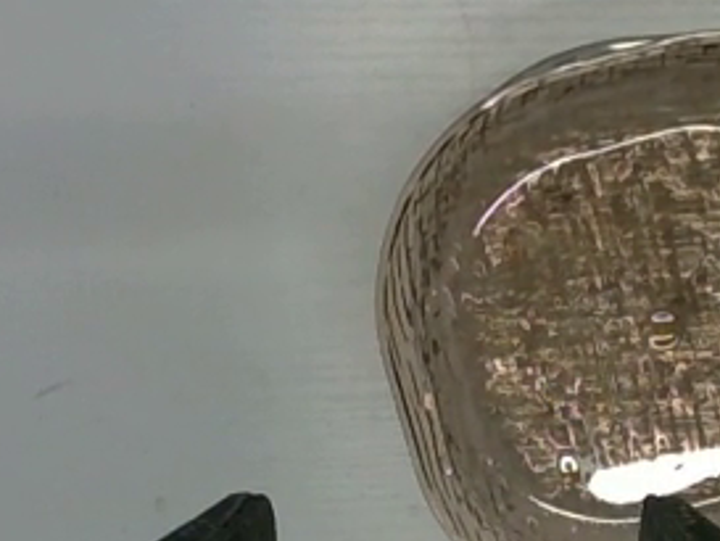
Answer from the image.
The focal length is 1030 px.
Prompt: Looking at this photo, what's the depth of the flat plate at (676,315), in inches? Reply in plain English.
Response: The distance between the lens and the flat plate at (676,315) is 10.7 in.

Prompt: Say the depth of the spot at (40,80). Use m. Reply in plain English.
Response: In this image, the depth of the spot at (40,80) is roughly 0.305 m.

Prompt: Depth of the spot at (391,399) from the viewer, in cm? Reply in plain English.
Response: From the lens, the spot at (391,399) is about 30.0 cm away.

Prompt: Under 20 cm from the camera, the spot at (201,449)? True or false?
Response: false

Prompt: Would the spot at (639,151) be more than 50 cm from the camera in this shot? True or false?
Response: false

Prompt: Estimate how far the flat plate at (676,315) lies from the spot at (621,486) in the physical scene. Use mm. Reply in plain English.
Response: The 3D distance between the spot at (621,486) and the flat plate at (676,315) comes to 52 mm.

